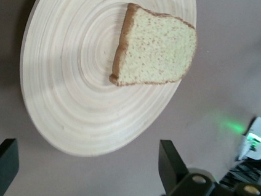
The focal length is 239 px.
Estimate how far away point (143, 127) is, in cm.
40.1
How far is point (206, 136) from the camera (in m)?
0.74
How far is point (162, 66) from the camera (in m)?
0.38
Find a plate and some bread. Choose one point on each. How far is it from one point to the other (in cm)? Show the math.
Plate: pixel (71, 67), depth ≈ 29.7 cm
Bread: pixel (157, 48), depth ≈ 36.0 cm
Gap in the image plane ≈ 12.4 cm
Depth gap = 36.0 - 29.7 = 6.3 cm
Distance = √(gap in the image plane² + depth gap²) = √(12.4² + 6.3²) = 13.9 cm
